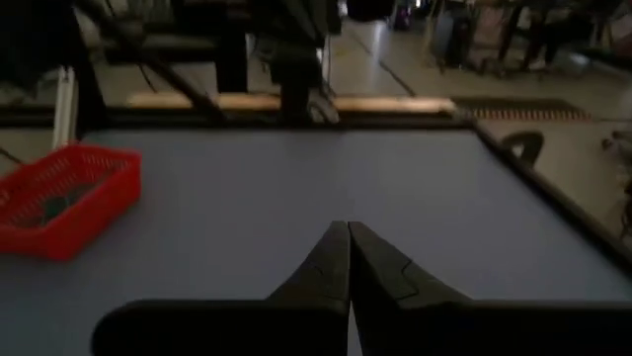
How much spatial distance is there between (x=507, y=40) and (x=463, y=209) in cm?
447.0

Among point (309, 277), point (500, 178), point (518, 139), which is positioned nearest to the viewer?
point (309, 277)

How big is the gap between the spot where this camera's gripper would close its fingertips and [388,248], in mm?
27

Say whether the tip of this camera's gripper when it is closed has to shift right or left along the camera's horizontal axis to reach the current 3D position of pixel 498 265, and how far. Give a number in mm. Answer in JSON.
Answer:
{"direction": "right", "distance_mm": 196}

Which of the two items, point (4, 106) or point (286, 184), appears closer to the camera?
point (286, 184)

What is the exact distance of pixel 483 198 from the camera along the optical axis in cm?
47.2

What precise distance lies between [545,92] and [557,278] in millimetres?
3978

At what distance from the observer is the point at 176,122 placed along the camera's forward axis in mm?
579

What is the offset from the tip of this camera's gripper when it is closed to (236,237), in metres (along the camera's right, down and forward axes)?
(-0.106, 0.048, 0.266)

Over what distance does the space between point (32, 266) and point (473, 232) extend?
19.66 inches

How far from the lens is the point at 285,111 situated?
1.995 feet

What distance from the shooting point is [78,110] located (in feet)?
1.753

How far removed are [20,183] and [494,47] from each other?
482.2 cm

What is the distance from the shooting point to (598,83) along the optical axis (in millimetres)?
3845

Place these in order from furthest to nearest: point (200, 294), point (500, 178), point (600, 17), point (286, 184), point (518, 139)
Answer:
point (600, 17)
point (518, 139)
point (500, 178)
point (286, 184)
point (200, 294)

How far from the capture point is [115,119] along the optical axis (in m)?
0.575

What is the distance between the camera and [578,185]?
2.035 m

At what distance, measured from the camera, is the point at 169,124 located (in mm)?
579

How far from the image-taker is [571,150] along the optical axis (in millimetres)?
2428

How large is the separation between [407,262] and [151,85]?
798mm

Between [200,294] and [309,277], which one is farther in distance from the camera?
[200,294]

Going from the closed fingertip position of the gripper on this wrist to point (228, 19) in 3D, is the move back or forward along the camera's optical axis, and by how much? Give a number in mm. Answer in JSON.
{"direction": "forward", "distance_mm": 149}

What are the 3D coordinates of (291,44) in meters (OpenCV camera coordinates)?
(-0.020, -0.099, 0.233)

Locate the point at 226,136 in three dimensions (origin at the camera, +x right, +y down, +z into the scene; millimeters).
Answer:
(-163, -77, 569)

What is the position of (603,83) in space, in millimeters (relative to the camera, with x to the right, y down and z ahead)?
(3451, -1172, 3854)

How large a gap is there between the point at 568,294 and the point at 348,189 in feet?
0.918

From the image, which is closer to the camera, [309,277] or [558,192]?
[309,277]
